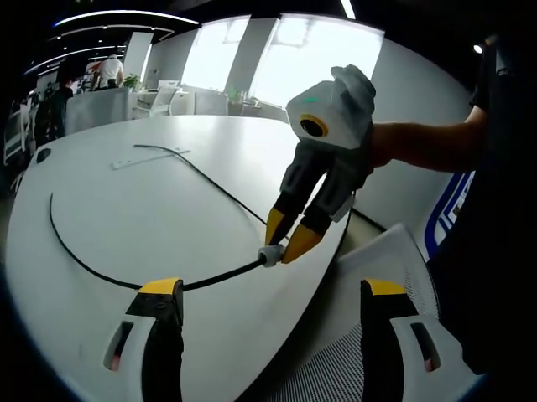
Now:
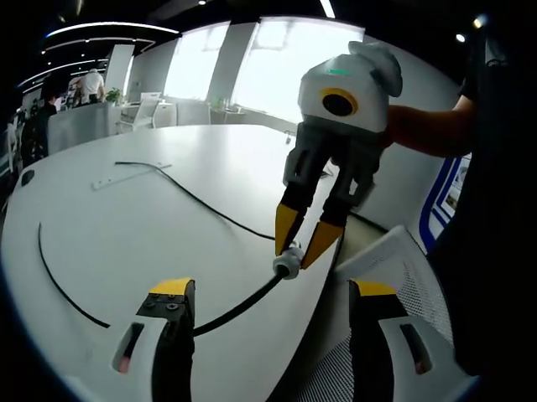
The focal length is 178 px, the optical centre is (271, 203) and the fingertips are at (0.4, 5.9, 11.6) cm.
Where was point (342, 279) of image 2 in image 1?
[344, 270]
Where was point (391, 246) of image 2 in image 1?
[390, 243]
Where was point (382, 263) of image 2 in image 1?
[380, 257]
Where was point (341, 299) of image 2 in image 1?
[342, 288]
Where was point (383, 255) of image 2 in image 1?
[381, 250]
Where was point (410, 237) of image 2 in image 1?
[410, 238]
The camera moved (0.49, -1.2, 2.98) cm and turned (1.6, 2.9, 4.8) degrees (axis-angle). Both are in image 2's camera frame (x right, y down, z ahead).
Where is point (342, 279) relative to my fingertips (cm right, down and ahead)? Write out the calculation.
Match in image 1: (344, 270)
Lens distortion: too large to triangulate
Estimated depth ≈ 31.6 cm
Right of the camera ≈ 14.3 cm
Down from the camera ≈ 15.4 cm
Offset = (right, down, depth) - fingertips = (14.3, 15.4, 31.6) - (0.4, 5.9, 11.6) = (13.9, 9.5, 20.0) cm
Would the fingertips close on that exact spot? no
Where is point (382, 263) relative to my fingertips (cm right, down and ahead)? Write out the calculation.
Match in image 1: (380, 257)
Lens distortion: too large to triangulate
Estimated depth ≈ 26.1 cm
Right of the camera ≈ 19.7 cm
Down from the camera ≈ 10.7 cm
Offset = (right, down, depth) - fingertips = (19.7, 10.7, 26.1) - (0.4, 5.9, 11.6) = (19.3, 4.8, 14.5) cm
Would the fingertips close on that exact spot? no
